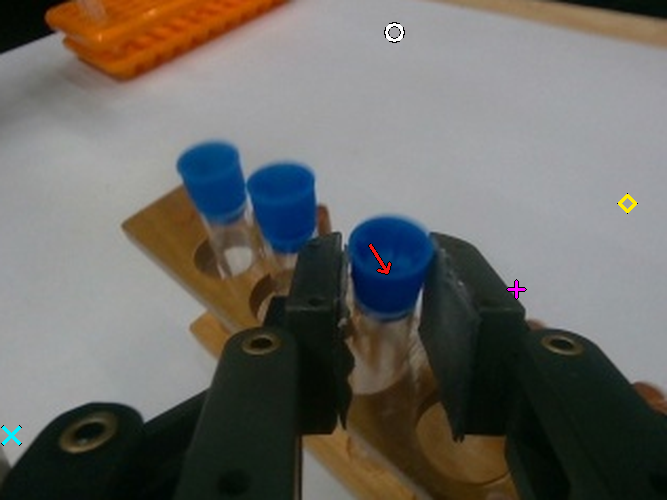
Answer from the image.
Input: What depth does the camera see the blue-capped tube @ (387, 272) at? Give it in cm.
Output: roughly 8.7 cm
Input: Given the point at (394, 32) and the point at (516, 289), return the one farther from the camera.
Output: the point at (394, 32)
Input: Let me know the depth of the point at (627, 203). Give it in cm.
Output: roughly 25.9 cm
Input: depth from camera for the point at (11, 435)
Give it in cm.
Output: roughly 21.3 cm
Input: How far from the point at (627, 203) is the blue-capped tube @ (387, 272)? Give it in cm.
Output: roughly 23.6 cm
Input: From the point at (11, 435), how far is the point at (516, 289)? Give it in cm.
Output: roughly 25.1 cm
